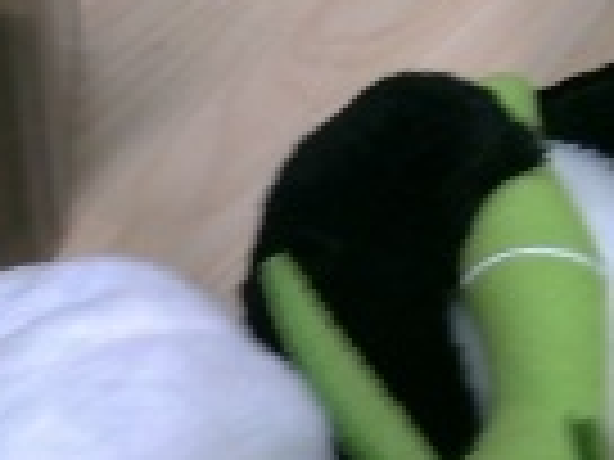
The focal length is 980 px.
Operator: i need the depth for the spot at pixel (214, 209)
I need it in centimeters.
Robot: roughly 29.2 cm
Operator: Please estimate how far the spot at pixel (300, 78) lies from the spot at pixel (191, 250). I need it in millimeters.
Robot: roughly 81 mm
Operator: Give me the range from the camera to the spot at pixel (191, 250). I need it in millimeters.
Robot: roughly 281 mm
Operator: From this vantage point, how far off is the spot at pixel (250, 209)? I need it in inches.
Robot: roughly 11.5 in
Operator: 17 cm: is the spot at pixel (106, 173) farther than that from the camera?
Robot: yes
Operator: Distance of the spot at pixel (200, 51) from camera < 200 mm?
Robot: no
